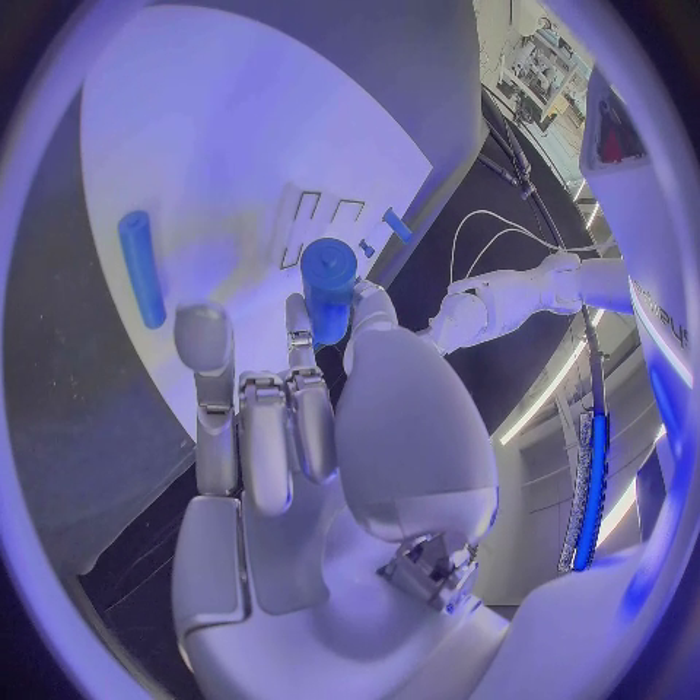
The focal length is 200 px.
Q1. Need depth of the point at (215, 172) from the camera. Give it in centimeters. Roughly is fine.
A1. 7 centimeters.

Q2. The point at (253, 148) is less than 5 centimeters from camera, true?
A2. No.

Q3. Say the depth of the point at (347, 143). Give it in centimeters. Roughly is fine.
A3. 11 centimeters.

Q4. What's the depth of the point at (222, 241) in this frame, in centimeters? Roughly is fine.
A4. 10 centimeters.

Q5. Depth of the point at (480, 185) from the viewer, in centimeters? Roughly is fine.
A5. 49 centimeters.

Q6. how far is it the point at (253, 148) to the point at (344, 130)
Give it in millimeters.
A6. 68 millimeters.

